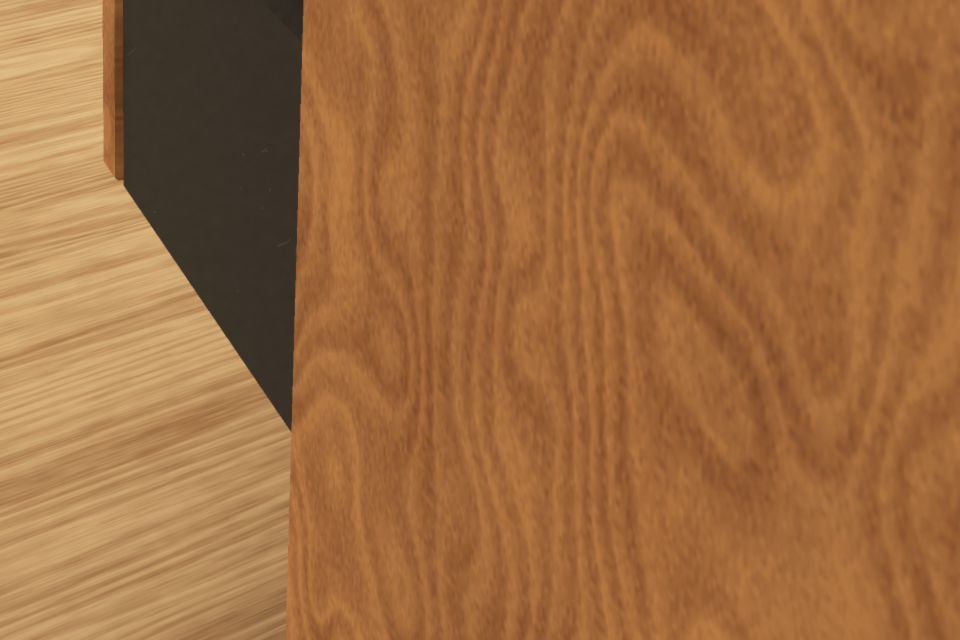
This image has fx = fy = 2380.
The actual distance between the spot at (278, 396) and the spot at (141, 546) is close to 18.0 centimeters.
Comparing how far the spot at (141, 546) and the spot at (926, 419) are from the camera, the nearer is the spot at (926, 419).
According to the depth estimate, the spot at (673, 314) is 26.3 centimeters from the camera.
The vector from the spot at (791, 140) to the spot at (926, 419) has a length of 3.4 centimeters.
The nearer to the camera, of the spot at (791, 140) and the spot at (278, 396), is the spot at (791, 140).
